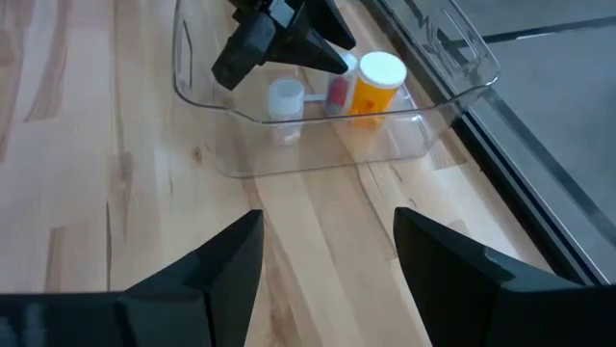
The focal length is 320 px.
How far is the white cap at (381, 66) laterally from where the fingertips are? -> Roughly 6 cm to the right for the white cap at (381, 66).
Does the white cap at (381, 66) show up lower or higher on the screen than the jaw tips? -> In the camera image, the white cap at (381, 66) appears higher than the jaw tips.
